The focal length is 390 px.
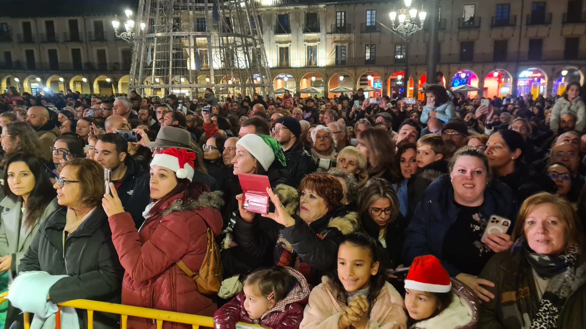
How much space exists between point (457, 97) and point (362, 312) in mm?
16739

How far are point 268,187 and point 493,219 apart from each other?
1.53 metres

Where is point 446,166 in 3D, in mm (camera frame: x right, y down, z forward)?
(1513, 23, 3812)

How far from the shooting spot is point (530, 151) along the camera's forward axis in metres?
4.98

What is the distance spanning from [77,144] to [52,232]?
2.01 meters

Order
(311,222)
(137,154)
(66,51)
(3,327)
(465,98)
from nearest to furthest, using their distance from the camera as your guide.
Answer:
(311,222), (3,327), (137,154), (465,98), (66,51)

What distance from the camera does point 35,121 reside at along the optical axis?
6.48m

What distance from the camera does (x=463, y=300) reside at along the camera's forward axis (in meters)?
2.24

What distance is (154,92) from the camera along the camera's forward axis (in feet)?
72.0

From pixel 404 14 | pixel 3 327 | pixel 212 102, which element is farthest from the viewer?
pixel 404 14

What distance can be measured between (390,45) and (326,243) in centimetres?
3477

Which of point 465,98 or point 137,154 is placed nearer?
point 137,154

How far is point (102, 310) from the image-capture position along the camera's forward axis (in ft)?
8.75

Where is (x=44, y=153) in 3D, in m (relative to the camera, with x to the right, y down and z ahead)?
(-3.33, -0.14, 5.19)

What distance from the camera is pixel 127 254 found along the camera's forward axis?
2.46 metres

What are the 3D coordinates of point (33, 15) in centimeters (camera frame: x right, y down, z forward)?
(-2629, -1511, 3928)

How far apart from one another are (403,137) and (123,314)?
4.14 m

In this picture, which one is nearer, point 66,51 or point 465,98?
point 465,98

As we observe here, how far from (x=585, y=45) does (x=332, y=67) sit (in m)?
20.3

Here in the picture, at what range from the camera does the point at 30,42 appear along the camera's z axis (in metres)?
39.8

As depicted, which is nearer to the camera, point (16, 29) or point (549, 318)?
point (549, 318)

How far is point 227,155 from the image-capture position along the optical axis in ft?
14.8

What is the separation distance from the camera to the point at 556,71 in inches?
1241
